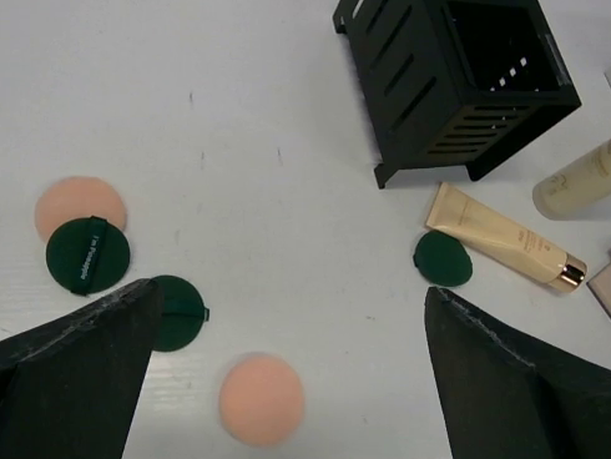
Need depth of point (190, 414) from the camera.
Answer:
12.8 inches.
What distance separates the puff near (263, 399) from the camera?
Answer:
13.3 inches.
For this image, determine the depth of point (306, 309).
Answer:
14.7 inches.
